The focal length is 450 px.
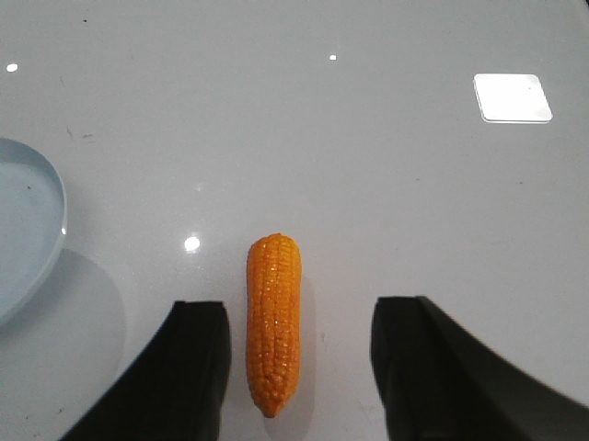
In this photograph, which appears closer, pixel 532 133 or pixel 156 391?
pixel 156 391

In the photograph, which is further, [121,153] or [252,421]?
[121,153]

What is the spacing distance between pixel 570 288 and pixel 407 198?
0.152 metres

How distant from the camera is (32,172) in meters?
0.459

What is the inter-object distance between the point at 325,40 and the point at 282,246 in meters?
0.328

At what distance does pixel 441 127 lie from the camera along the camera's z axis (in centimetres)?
48.3

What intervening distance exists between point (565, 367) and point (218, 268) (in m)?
0.282

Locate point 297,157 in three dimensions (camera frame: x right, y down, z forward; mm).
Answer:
(6, -54, 464)

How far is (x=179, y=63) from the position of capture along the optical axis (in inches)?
21.75

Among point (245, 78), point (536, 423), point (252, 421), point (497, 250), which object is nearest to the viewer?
point (536, 423)

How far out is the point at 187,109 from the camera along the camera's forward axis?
19.97 inches

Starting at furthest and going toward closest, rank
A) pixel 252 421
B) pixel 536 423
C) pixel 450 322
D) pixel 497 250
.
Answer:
pixel 497 250, pixel 252 421, pixel 450 322, pixel 536 423

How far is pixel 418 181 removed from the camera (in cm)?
44.4

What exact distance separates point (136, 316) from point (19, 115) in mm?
294

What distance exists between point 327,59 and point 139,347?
1.267 ft

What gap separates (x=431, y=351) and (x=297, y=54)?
51.3 centimetres

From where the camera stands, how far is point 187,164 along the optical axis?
0.461 m

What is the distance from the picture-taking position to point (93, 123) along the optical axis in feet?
1.632

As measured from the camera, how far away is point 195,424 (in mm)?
75

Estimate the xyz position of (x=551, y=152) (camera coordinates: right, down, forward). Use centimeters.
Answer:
(26.2, -5.8, 46.1)

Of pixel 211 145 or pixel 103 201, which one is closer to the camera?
pixel 103 201

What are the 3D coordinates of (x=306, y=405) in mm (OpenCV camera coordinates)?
(11, 143, 332)

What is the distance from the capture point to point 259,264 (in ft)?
1.144
